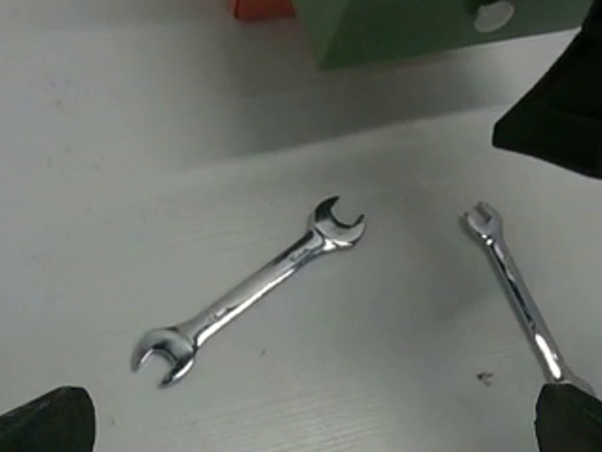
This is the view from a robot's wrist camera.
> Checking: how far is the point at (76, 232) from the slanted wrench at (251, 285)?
Best guess: 9.4 cm.
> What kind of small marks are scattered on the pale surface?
Dark specks and smudges
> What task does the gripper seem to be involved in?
It seems to be getting ready to pick up a wrench.
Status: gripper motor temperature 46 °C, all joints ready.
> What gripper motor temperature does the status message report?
46 °C
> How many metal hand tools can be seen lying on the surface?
Two
